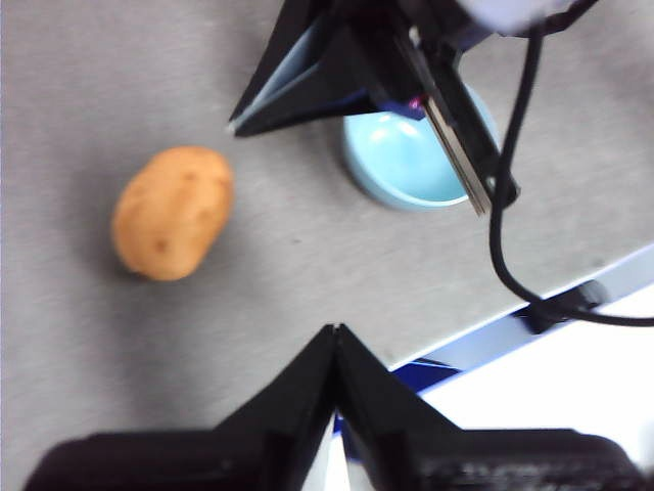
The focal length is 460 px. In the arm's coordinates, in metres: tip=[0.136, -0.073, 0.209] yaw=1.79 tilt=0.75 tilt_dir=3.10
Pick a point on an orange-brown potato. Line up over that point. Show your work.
Orange-brown potato: at (172, 212)
Spot straight below the gripper: (266, 396)
Error right in the picture ~ -0.065 m
Error up in the picture ~ 0.102 m
Picture right, in the arm's axes = (cos(yaw), sin(yaw)) = (cos(1.79), sin(1.79)) = (-0.217, 0.976)
Picture up, in the arm's axes = (-sin(yaw), cos(yaw)) = (-0.976, -0.217)
Move = error right * picture right + error up * picture up = -0.065 * (-0.217, 0.976) + 0.102 * (-0.976, -0.217) = (-0.085, -0.086) m
Goal = tip + move = (0.136, -0.073) + (-0.085, -0.086) = (0.051, -0.159) m
Length of the move = sqrt((-0.085)**2 + (-0.086)**2) = 0.121 m
Already lined up (within 0.02 m)? 0.121 >= 0.02, so no
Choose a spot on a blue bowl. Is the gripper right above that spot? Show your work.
Blue bowl: at (409, 165)
Spot straight below the gripper: (266, 396)
Error right in the picture ~ 0.113 m
Error up in the picture ~ 0.189 m
Picture right, in the arm's axes = (cos(yaw), sin(yaw)) = (cos(1.79), sin(1.79)) = (-0.217, 0.976)
Picture up, in the arm's axes = (-sin(yaw), cos(yaw)) = (-0.976, -0.217)
Move = error right * picture right + error up * picture up = 0.113 * (-0.217, 0.976) + 0.189 * (-0.976, -0.217) = (-0.209, 0.069) m
Goal = tip + move = (0.136, -0.073) + (-0.209, 0.069) = (-0.073, -0.004) m
Length of the move = sqrt((-0.209)**2 + 0.069**2) = 0.220 m
Lined up (within 0.02 m)? 0.220 >= 0.02, so no
